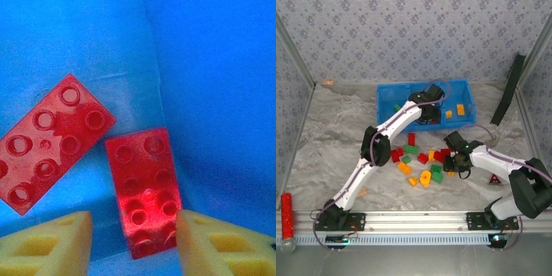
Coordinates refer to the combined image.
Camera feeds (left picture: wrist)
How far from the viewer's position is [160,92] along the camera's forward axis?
131 mm

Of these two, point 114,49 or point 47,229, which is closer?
point 47,229

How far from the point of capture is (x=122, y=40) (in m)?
0.125

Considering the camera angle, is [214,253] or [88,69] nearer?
[214,253]

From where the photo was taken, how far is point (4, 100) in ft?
0.374

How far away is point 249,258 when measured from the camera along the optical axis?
0.058m

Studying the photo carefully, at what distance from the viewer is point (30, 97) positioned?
0.382 feet

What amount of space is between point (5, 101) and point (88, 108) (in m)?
0.048

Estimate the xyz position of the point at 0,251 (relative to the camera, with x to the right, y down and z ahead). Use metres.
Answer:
(-0.038, 0.031, 0.060)

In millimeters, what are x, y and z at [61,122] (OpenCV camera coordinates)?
(-35, -7, 101)

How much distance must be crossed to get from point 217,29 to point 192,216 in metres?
0.067

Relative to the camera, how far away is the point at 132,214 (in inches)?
4.22

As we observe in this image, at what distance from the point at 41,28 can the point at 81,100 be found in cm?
4.9

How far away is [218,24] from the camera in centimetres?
8.0

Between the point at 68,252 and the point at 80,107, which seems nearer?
the point at 68,252

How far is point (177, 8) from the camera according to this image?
0.101 meters

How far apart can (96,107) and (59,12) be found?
2.30 inches
